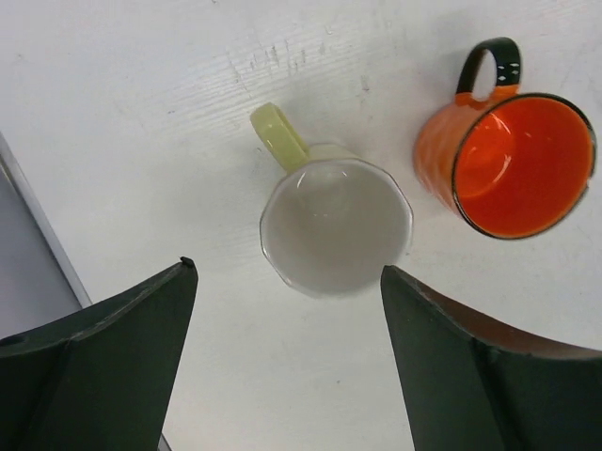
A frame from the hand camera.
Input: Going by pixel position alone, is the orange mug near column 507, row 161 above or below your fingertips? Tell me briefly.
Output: In the 2D image, the orange mug near column 507, row 161 is above the fingertips.
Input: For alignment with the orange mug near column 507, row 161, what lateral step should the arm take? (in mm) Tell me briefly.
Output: Probably 170 mm to the right.
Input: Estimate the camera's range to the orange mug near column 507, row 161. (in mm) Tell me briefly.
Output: That's 294 mm.
